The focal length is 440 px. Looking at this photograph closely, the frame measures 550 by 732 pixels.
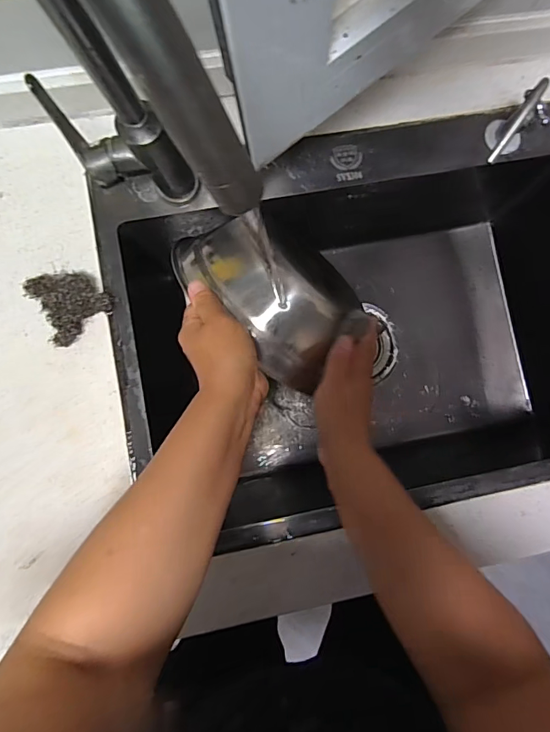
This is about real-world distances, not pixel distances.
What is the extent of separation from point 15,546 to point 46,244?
320mm

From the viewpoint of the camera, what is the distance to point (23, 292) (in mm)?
492

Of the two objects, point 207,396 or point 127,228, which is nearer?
point 207,396

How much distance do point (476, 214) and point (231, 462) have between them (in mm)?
612

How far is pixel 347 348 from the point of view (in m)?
0.425

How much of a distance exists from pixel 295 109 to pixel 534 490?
470 mm

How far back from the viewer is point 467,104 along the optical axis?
501 mm

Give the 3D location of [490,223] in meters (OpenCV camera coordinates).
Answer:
(0.370, -0.246, 0.694)

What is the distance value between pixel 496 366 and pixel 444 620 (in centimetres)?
68.0

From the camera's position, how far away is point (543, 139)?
49.3 centimetres

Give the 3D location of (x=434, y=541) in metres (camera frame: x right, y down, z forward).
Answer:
(0.128, 0.137, 0.343)

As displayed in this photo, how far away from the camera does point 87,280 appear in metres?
0.483

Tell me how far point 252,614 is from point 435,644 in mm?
239

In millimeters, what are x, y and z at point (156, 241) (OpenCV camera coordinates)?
(-141, -155, 549)

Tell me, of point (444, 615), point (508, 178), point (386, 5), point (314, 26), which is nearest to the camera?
point (314, 26)

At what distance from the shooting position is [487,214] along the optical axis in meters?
0.695

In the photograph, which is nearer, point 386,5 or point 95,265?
point 386,5

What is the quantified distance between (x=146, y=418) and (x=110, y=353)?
80 mm

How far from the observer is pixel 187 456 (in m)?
0.339

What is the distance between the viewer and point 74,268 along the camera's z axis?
502 millimetres

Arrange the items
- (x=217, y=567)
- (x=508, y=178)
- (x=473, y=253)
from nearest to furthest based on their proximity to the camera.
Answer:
1. (x=217, y=567)
2. (x=508, y=178)
3. (x=473, y=253)

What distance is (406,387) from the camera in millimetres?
705

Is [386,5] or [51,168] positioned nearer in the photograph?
[386,5]
